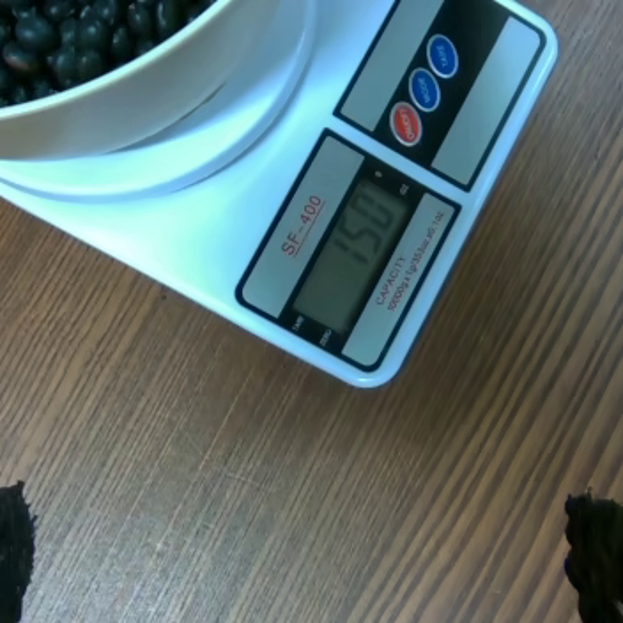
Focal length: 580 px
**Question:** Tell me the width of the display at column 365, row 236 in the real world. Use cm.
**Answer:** 2.2 centimeters

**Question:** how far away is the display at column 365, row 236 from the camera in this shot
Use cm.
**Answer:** 20.1 centimeters

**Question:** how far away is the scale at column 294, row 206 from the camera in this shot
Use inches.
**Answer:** 7.8 inches

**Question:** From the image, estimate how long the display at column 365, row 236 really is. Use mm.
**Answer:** 51 millimeters

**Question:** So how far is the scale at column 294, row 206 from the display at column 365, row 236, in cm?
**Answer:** 2.7 centimeters

